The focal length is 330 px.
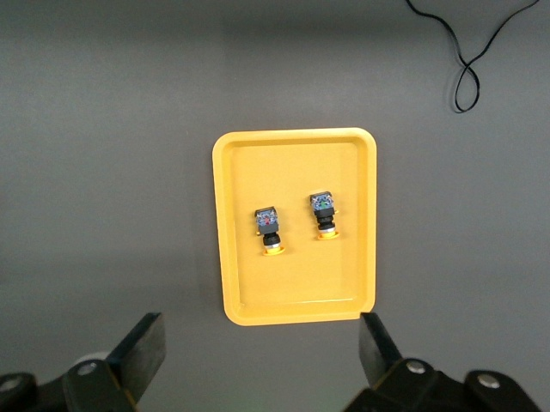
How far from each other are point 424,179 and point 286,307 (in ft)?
1.09

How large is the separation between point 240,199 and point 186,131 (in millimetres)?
144

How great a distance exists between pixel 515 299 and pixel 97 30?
2.848ft

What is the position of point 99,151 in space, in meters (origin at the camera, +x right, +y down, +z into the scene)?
(-0.297, -0.093, 0.551)

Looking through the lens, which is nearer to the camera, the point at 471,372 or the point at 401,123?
the point at 471,372

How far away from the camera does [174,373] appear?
62.6 centimetres

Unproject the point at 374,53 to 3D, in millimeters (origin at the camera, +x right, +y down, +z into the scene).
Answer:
(158, -251, 539)

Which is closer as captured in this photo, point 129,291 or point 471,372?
point 471,372

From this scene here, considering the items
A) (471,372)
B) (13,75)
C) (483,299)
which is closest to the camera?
(471,372)

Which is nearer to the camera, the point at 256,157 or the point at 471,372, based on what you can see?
the point at 471,372

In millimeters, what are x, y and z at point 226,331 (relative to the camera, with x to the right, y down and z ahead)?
(-95, 231, 615)

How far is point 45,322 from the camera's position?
1.968 ft

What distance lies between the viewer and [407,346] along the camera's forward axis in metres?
0.63

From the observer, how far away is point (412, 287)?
612 millimetres

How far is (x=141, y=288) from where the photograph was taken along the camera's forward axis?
59.5cm

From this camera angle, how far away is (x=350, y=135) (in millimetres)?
536

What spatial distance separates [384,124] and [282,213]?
0.750 feet

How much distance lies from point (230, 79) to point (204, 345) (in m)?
0.48

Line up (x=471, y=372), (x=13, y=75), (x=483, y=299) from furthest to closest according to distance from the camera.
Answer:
1. (x=483, y=299)
2. (x=13, y=75)
3. (x=471, y=372)

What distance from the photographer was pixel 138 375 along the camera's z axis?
125 mm

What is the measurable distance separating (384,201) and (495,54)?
0.30 metres

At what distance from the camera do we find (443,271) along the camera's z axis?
23.96 inches

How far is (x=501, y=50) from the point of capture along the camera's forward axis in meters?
0.55
